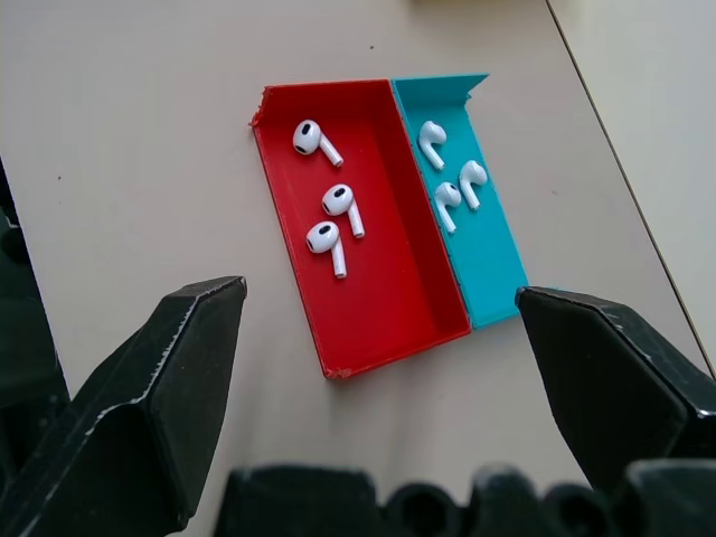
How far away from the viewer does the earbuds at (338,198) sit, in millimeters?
235

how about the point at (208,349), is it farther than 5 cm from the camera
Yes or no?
yes

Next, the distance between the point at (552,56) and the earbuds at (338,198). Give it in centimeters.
24

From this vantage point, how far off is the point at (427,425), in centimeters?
23

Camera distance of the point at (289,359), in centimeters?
22

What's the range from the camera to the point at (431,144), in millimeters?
276

